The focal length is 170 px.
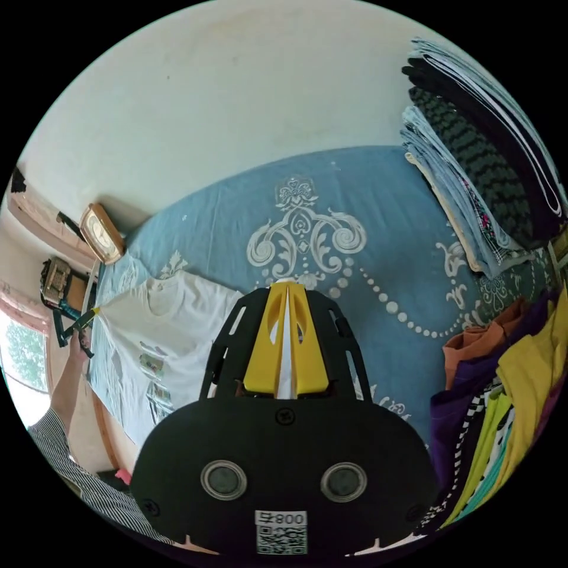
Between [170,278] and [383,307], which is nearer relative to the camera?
[383,307]

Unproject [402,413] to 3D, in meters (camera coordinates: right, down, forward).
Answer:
(0.170, 0.180, 0.164)

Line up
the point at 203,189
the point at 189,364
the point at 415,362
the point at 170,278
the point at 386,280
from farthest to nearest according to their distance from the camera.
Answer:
the point at 203,189, the point at 170,278, the point at 189,364, the point at 386,280, the point at 415,362

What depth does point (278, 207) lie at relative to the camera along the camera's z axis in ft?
1.140

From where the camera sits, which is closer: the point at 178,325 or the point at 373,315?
the point at 373,315

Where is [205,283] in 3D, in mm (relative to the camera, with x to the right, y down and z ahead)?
(-175, -13, 335)

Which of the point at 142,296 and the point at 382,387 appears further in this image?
the point at 142,296

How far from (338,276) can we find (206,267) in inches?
11.49

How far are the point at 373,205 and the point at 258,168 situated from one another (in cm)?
36.5

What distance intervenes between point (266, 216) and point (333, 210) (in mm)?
147

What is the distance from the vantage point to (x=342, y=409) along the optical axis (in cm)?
4.6

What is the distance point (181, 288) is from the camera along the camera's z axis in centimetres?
35.8

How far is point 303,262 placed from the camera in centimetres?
28.9

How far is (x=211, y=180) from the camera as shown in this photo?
477mm

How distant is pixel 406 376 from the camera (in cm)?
18.3

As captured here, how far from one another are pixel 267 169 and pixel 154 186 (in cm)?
47.2

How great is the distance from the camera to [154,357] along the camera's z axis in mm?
335

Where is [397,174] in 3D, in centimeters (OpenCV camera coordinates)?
(26.5, -27.4, 28.5)

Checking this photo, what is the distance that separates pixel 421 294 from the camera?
21.0 centimetres

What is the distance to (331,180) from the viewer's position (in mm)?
331

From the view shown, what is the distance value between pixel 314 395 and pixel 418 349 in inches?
9.00

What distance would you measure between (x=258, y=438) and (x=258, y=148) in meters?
0.582

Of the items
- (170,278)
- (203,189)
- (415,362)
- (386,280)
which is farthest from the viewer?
(203,189)
